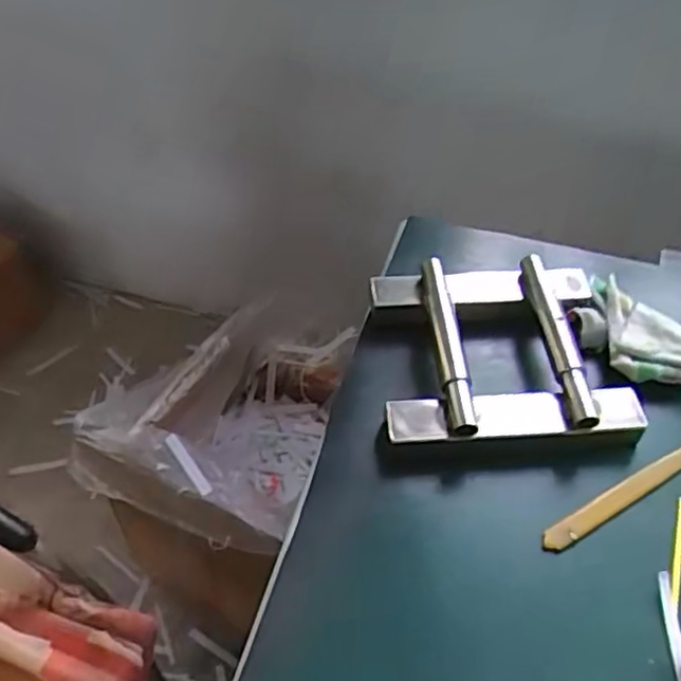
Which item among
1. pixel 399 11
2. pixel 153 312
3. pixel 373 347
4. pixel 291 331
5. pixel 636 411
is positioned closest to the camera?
pixel 636 411

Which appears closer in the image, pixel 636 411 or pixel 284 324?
pixel 636 411

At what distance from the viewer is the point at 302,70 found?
103.5cm

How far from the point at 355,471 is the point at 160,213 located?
3.545 feet

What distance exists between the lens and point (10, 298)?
59.01 inches

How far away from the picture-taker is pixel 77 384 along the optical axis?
5.033 ft

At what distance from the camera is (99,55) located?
110.4 centimetres

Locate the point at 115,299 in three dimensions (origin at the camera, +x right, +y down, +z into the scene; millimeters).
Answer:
(-513, -93, 1637)

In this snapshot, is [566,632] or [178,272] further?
[178,272]

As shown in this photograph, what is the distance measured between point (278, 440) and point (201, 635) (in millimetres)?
336

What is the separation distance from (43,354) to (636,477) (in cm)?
129.9

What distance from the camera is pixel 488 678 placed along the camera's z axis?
45.0cm

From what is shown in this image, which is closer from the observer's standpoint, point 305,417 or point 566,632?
point 566,632

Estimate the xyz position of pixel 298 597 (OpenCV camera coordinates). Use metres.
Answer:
(-0.028, 0.172, 0.478)

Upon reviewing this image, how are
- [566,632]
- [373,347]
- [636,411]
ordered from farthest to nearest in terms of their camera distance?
[373,347] > [636,411] > [566,632]

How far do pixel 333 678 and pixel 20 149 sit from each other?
1248mm

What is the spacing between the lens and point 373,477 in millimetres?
544

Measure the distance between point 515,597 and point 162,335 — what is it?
3.891 feet

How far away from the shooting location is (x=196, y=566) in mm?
1208

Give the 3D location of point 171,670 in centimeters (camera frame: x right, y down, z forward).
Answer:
(-26.7, 52.2, 113.4)

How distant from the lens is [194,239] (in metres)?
1.538

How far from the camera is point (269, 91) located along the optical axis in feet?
3.697

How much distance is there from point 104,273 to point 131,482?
828mm
